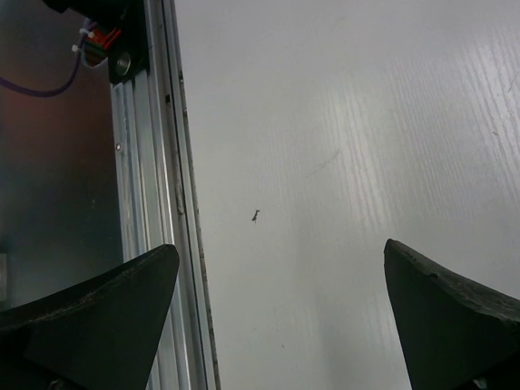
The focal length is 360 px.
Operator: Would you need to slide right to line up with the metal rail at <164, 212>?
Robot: No
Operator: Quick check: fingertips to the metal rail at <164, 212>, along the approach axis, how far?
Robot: 16.7 cm
